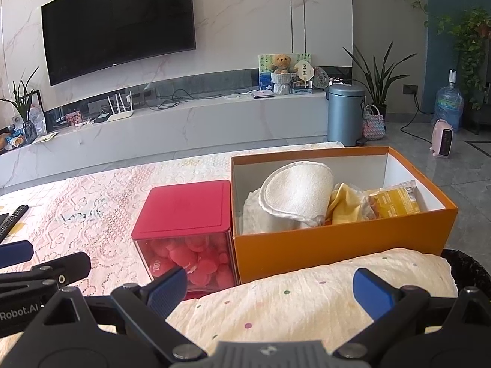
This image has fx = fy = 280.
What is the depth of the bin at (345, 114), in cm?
177.6
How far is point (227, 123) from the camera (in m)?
1.785
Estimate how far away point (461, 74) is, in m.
1.922
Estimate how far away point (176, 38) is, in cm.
153.7
